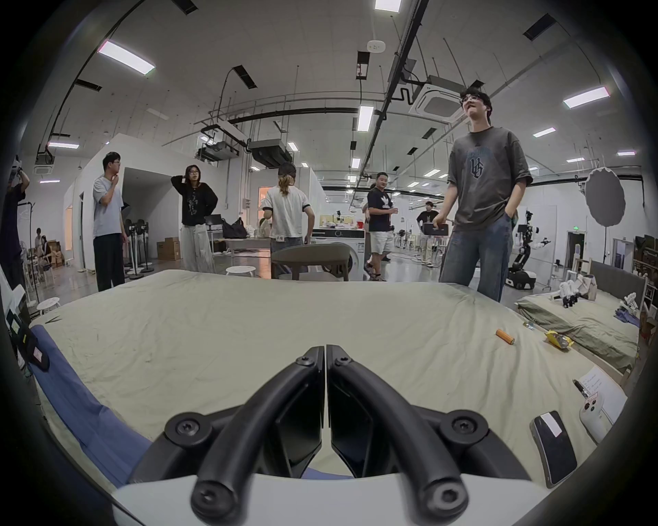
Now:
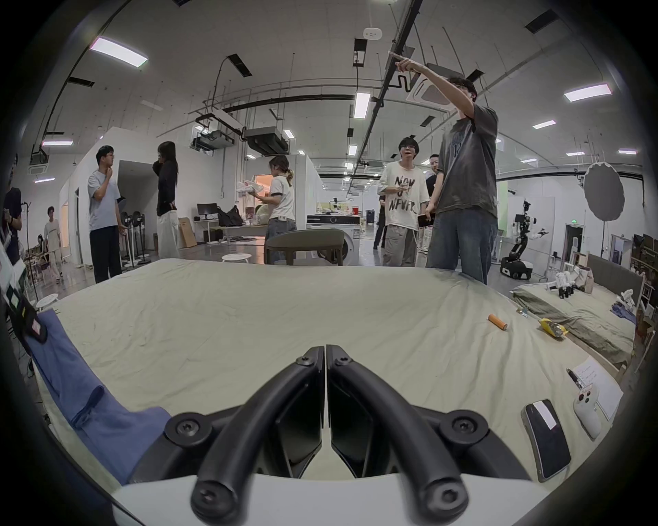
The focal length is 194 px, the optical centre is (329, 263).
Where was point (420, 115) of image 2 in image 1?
[422, 128]
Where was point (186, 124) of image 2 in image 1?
[192, 134]
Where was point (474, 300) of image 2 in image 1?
[481, 315]
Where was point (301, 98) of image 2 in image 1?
[305, 111]
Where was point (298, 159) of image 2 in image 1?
[302, 172]
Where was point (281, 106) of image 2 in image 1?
[286, 118]
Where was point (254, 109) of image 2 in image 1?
[259, 121]
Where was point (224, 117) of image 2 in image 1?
[229, 129]
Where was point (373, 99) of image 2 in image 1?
[376, 112]
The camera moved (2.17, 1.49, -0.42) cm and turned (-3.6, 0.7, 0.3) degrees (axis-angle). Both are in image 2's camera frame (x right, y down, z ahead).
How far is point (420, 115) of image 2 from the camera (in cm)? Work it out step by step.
Same point in image 1: (422, 128)
Lens distortion: too large to triangulate
Estimated depth ~ 583.3 cm
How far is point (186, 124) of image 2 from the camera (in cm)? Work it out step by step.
Same point in image 1: (192, 134)
Lens distortion: too large to triangulate
Estimated depth ~ 480.5 cm
